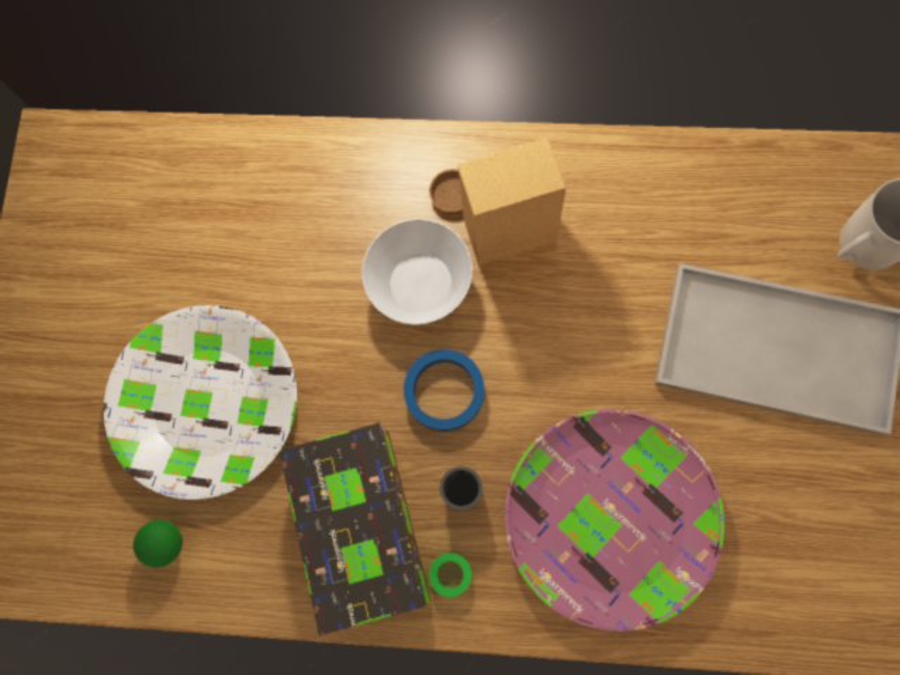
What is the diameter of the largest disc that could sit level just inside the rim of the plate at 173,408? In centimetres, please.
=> 23.8
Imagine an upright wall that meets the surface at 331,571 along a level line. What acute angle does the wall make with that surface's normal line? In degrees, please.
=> 0
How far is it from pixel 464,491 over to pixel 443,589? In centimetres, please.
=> 11.9
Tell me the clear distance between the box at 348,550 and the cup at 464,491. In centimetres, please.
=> 4.6
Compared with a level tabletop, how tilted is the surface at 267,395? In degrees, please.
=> 27
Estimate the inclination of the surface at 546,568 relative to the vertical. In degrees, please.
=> 65
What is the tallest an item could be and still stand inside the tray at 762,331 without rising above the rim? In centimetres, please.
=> 1.6
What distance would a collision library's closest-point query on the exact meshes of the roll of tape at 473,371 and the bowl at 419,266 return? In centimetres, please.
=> 4.0
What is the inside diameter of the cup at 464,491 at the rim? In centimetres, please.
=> 4.2
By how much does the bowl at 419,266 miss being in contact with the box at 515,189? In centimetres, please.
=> 1.0
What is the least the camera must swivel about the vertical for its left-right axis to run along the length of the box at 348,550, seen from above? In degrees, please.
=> 75
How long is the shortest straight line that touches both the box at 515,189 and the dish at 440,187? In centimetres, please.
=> 0.9
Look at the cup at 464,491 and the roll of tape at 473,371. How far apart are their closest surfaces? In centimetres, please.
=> 5.1
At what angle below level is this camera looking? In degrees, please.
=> 76
